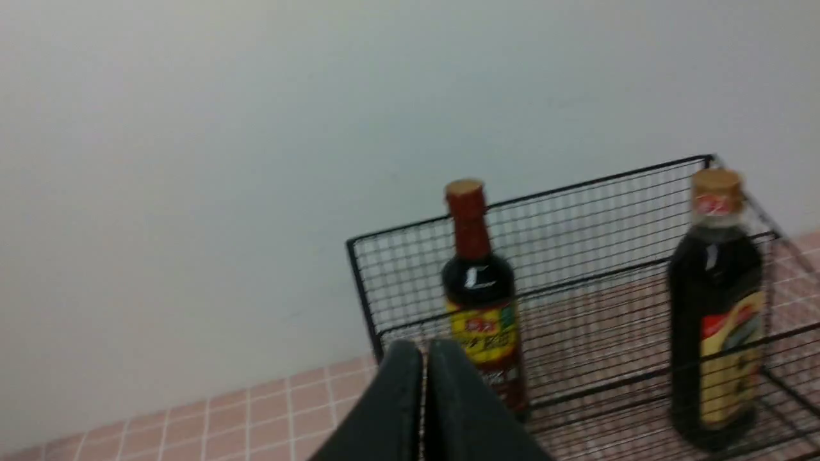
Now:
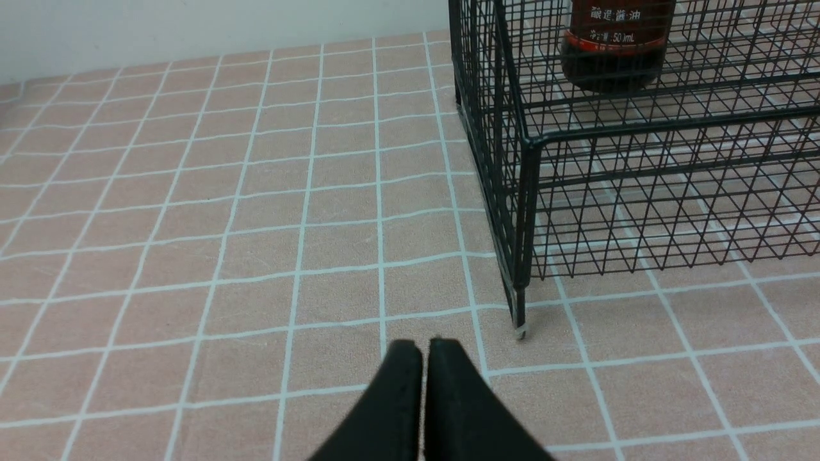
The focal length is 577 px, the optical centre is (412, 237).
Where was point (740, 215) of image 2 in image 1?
out of view
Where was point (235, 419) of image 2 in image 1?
out of view
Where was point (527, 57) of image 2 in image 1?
hidden
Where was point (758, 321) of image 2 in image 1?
out of view
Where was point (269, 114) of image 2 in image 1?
[256, 460]
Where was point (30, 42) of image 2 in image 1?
[52, 416]
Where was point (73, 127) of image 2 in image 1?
out of view
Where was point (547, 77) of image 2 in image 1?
hidden
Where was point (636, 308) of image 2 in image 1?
out of view
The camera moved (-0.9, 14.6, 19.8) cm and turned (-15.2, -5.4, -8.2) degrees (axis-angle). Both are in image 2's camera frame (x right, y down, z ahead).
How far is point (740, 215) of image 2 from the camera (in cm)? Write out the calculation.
In image 1: out of view, so can't triangulate
Estimated depth ≈ 31.9 cm
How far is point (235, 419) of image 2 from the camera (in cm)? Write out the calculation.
In image 1: out of view, so can't triangulate
Estimated depth ≈ 26.9 cm
